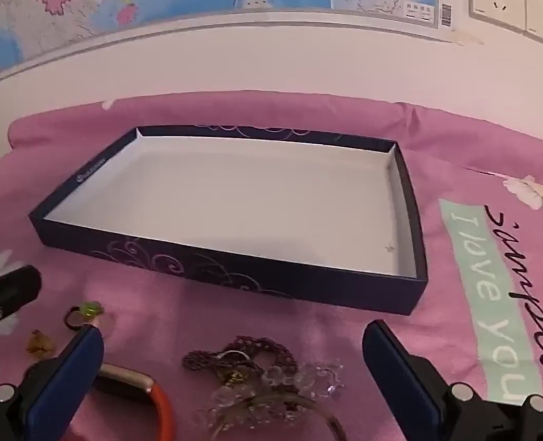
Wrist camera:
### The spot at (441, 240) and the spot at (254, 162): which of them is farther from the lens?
spot at (254, 162)

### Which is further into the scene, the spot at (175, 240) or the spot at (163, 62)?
spot at (163, 62)

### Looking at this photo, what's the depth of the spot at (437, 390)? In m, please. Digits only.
0.068

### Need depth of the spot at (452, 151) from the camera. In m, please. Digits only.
0.365

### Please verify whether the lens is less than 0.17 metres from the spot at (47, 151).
no

